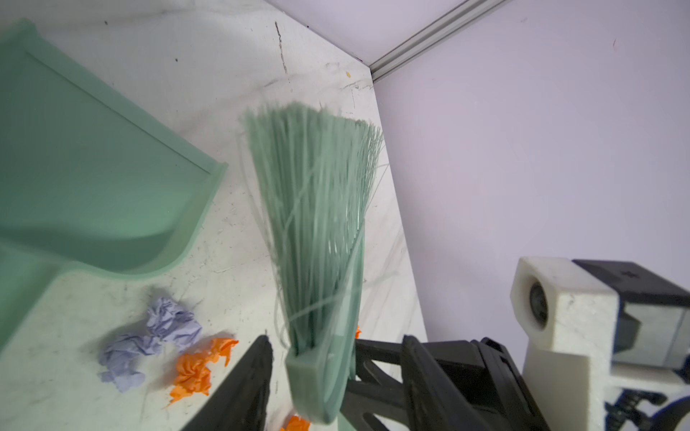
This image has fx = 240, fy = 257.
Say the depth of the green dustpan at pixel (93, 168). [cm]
Roughly 17.4 cm.

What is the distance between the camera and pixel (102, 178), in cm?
17.7 cm from the camera.

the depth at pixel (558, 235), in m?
It's roughly 0.451 m from the lens.

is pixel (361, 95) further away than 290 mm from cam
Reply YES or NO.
YES.

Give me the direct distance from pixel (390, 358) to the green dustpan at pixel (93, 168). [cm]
Roughly 23.8 cm in a straight line.

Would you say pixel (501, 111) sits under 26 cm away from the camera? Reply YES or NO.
NO.

